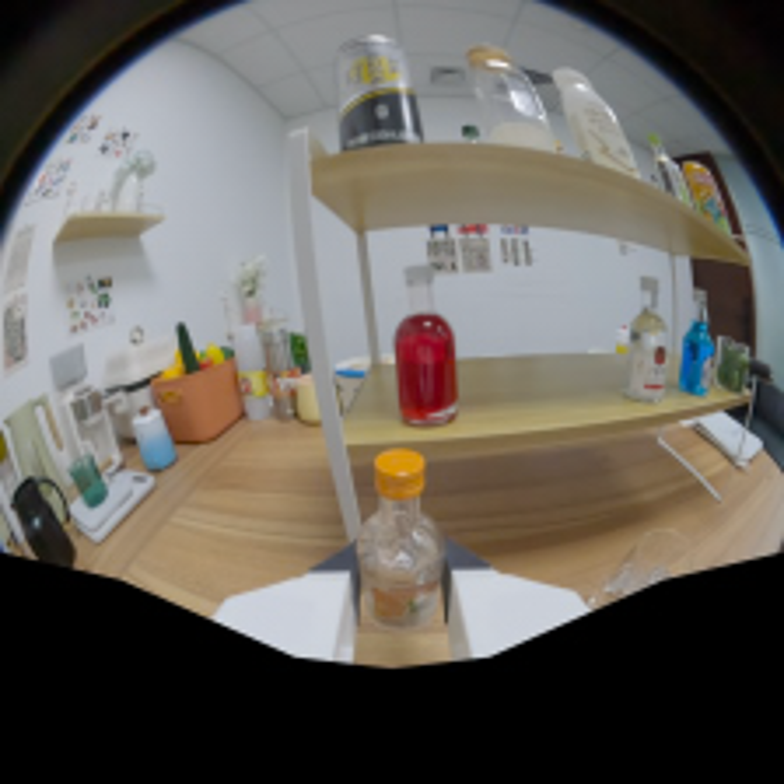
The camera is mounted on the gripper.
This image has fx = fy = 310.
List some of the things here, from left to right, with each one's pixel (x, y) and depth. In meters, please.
- orange basket: [194, 407], 0.523 m
- white plastic bottle: [253, 379], 0.628 m
- glass jar: [281, 372], 0.614 m
- red liquid bottle: [425, 348], 0.175 m

